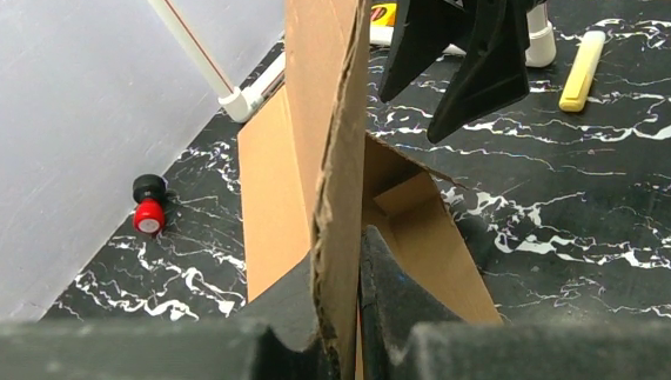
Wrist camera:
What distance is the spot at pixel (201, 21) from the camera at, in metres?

0.751 m

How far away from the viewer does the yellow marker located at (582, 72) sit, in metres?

0.509 m

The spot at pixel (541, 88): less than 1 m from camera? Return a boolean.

true

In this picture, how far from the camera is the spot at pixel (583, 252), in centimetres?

40.5 cm

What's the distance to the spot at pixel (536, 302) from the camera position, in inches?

15.6 in

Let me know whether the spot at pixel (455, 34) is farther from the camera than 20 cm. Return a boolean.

true

